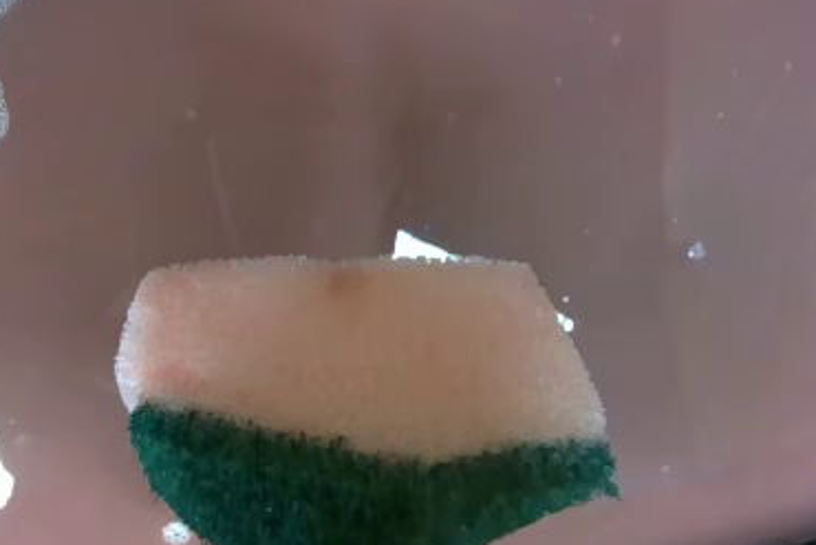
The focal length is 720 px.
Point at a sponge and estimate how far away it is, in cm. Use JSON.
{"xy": [367, 418], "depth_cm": 7.5}
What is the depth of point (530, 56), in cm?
12.5
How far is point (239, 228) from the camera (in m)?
0.14
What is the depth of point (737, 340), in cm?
14.8
